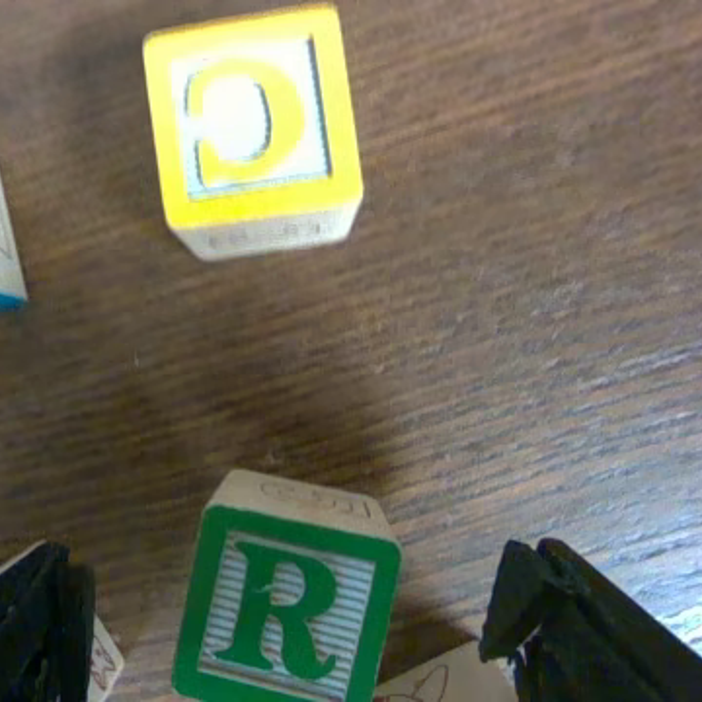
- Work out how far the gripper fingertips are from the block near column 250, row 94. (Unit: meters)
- 0.075 m
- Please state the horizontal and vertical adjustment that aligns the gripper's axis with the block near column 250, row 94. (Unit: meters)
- 0.002 m left, 0.066 m up
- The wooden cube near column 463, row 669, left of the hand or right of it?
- Right
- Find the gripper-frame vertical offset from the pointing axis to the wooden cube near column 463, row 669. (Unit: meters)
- 0.038 m down
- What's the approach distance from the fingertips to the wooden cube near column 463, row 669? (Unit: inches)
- 0.6 in
